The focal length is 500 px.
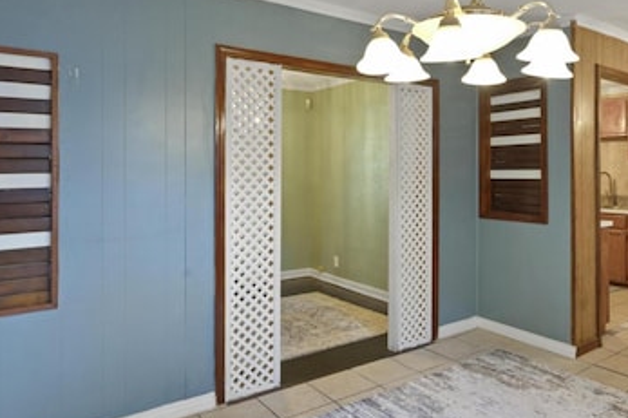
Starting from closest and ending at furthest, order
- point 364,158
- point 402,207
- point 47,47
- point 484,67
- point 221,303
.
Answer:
point 484,67, point 47,47, point 221,303, point 402,207, point 364,158

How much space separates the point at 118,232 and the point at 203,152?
645mm

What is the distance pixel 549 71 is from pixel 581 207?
2271 millimetres

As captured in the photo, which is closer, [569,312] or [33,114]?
[33,114]

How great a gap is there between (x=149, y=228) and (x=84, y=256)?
1.12 ft

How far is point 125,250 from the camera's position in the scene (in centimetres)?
302

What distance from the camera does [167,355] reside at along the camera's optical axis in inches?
126

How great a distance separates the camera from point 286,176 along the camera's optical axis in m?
6.75

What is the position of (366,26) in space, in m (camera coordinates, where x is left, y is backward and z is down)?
(-0.41, -3.75, -1.41)

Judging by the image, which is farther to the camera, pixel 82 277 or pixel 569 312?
pixel 569 312

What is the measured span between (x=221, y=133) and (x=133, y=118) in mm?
502

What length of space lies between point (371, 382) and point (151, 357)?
1.43 meters

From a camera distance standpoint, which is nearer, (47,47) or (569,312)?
(47,47)

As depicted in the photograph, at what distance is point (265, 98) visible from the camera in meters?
3.35

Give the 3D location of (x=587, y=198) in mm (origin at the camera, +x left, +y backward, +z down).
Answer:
(-2181, -3748, -85)

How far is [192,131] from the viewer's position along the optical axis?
10.3 feet

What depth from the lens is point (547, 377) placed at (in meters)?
3.43

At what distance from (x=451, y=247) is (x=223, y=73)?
247cm

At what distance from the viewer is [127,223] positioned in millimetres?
3006

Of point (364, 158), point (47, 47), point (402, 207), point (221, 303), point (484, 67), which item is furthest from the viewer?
point (364, 158)

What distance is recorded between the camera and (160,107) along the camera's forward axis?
304cm

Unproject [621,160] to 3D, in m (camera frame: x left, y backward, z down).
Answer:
(-4.17, -6.26, -0.65)

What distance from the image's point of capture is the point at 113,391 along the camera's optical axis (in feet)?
10.0
